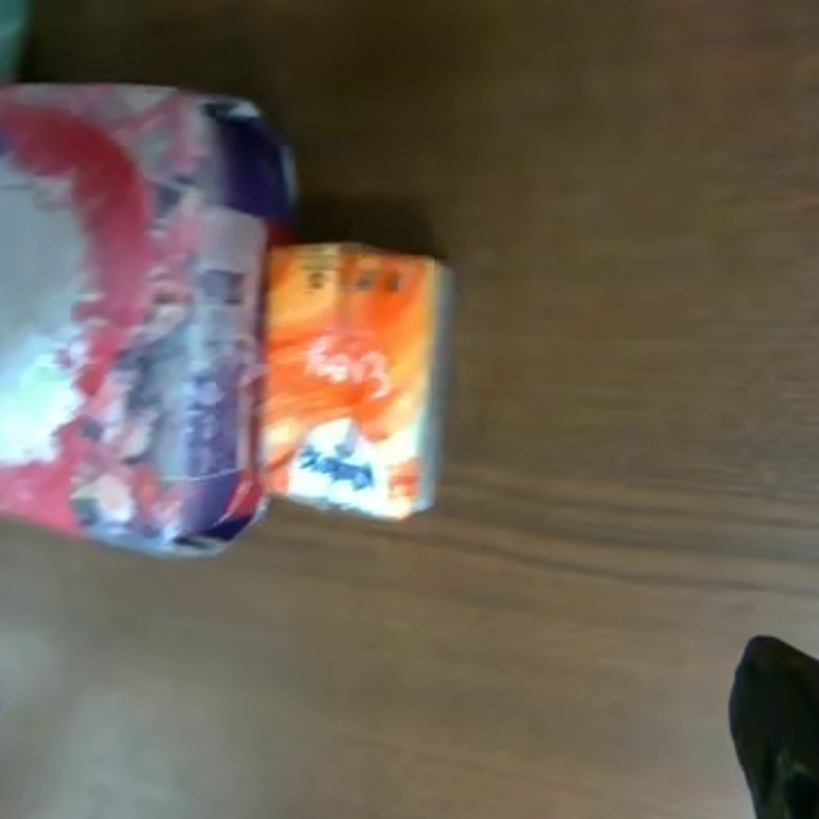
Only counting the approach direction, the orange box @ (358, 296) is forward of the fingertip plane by 13.7 cm.
